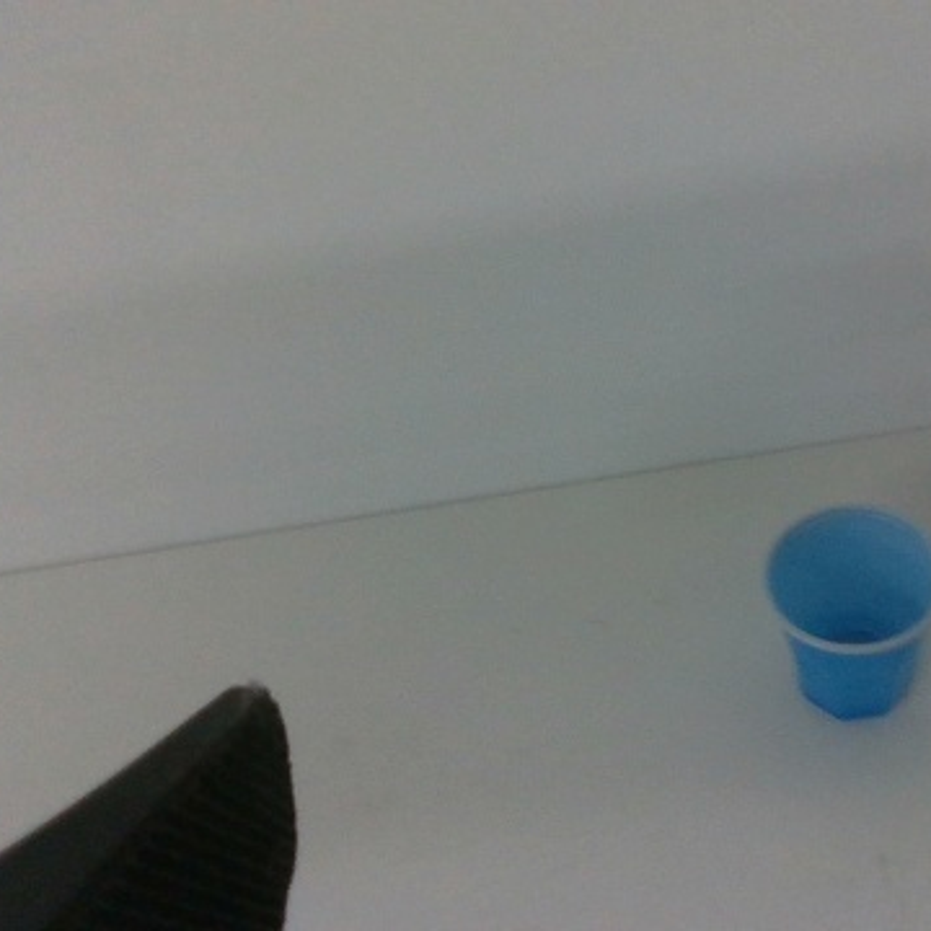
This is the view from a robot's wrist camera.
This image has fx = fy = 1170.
How far is it, along the gripper's heading, from the fingertips to the cup? In cm, please. Digits only. -> 35.0
By how much, and which way, is the cup off to the side of the gripper? In cm, please. Digits only. Positive means right. -> 10.9
